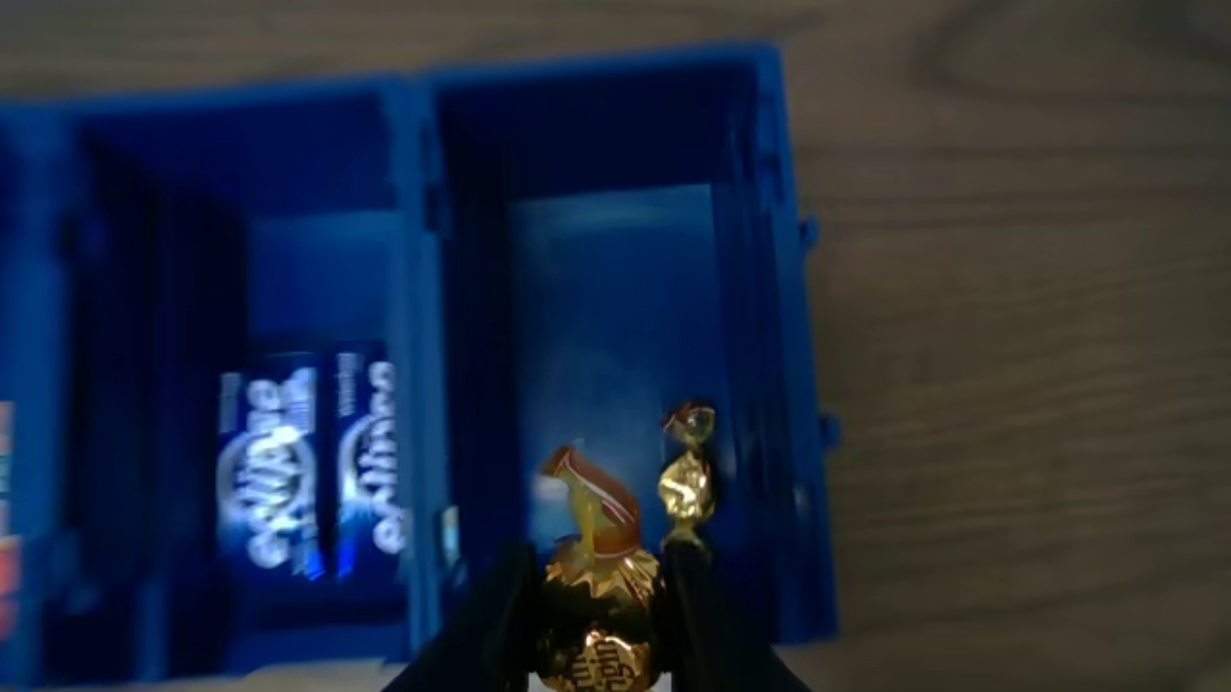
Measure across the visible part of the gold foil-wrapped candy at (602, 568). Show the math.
Actual size ≈ 1.5 cm
Edges: (547, 568), (658, 568)
Size in the image = 658 - 547 = 111 px
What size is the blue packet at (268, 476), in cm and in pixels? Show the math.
Actual size ≈ 7.5 cm
Edges: (265, 358), (271, 581)
Size in the image = √((271 - 265)² + (581 - 358)²) = 223 px
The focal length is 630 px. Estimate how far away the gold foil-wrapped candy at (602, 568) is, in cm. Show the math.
Depth = focal length · actual size / size in the image = 630 · 1.5 / 111 = 8.5 cm
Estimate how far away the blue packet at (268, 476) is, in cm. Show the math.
Depth = focal length · actual size / size in the image = 630 · 7.5 / 223 = 21.2 cm
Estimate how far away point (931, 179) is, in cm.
24.8
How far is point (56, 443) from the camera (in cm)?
15.9
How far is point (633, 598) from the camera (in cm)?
8.4
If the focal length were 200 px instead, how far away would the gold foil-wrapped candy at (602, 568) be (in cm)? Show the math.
Depth = focal length · actual size / size in the image = 200 · 1.5 / 111 = 2.7 cm
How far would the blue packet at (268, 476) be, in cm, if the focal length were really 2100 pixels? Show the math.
Depth = focal length · actual size / size in the image = 2100 · 7.5 / 223 = 70.6 cm
